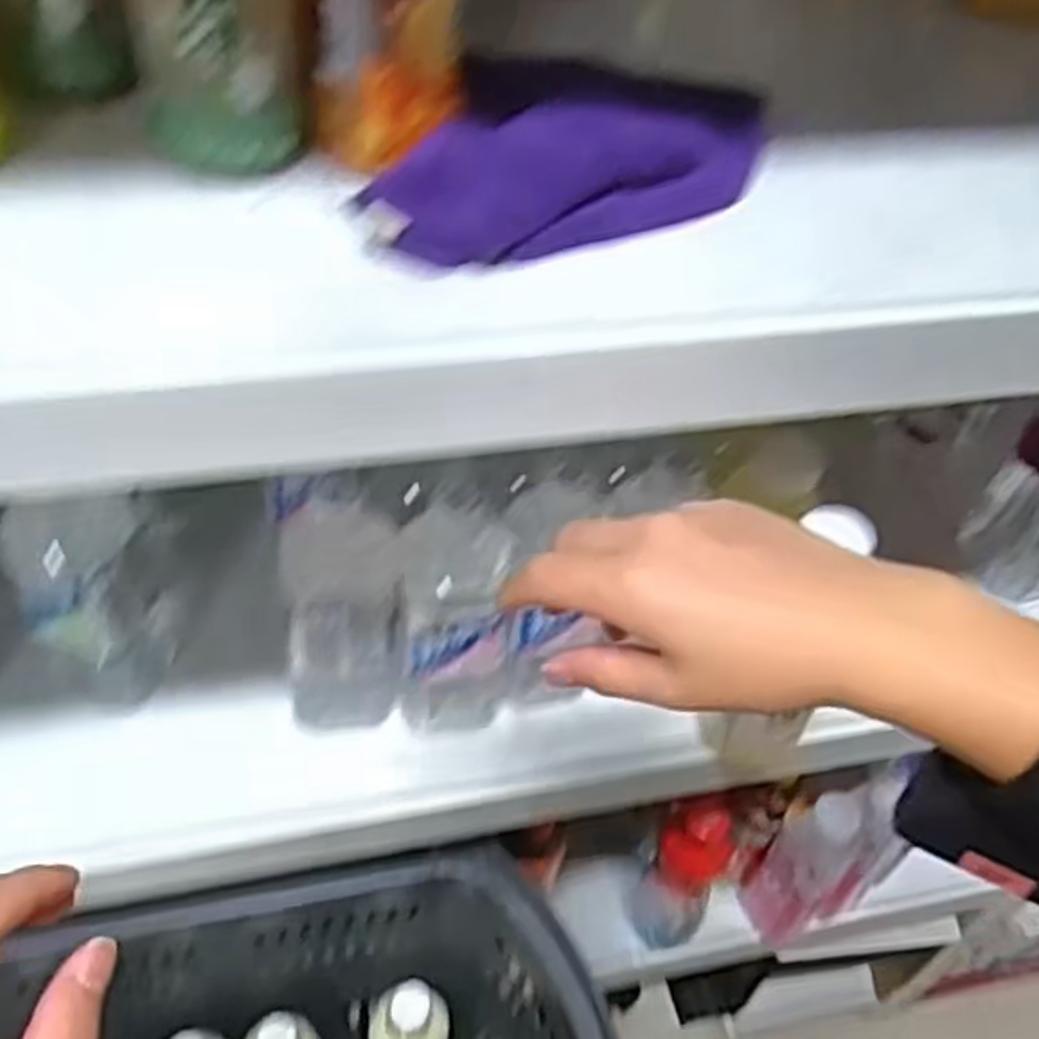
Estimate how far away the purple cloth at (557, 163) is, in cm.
44.3
